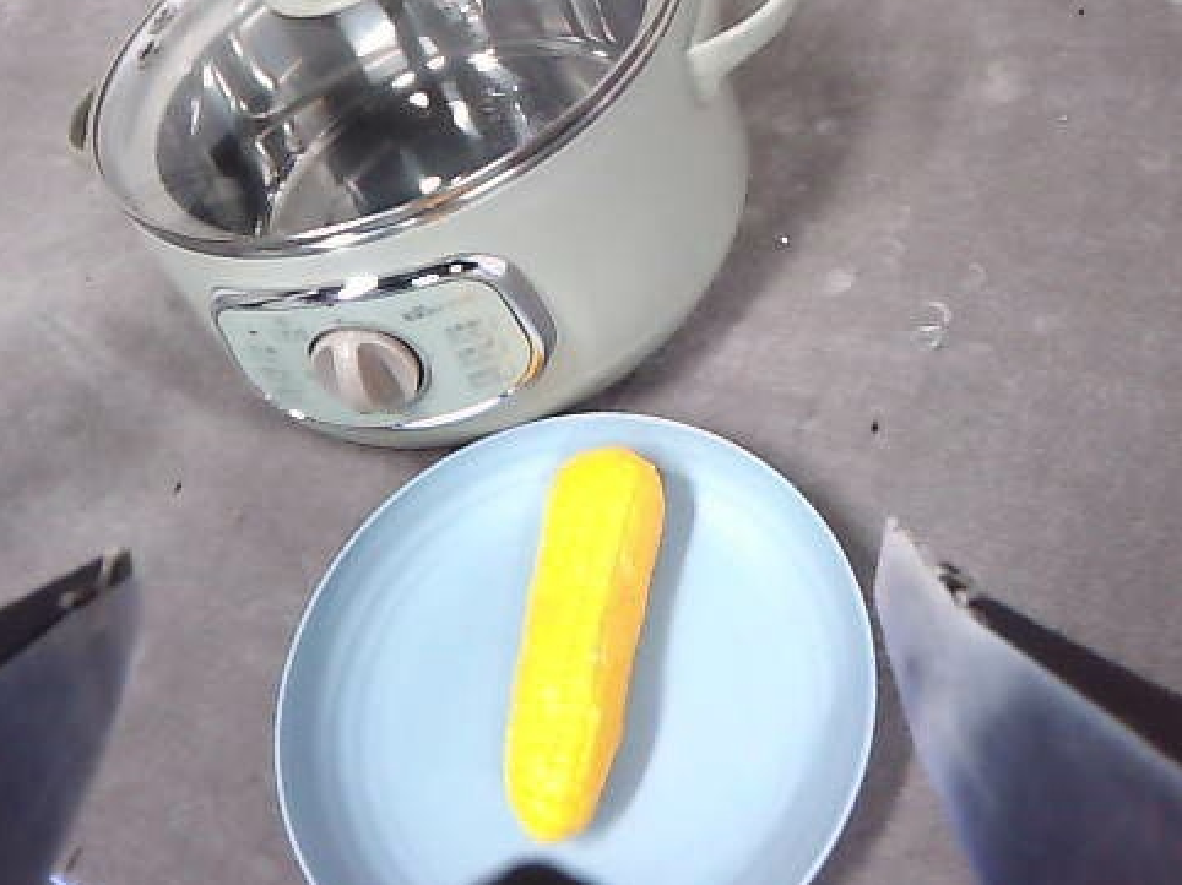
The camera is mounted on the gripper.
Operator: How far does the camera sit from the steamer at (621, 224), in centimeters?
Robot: 38.1 cm.
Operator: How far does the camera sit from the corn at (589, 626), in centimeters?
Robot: 35.2 cm.
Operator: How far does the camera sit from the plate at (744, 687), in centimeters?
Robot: 35.6 cm.
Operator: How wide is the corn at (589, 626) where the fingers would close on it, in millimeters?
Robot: 38 mm wide.
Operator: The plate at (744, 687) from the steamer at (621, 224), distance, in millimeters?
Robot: Straight line: 159 mm.
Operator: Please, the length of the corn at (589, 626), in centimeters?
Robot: Around 13.1 cm long.
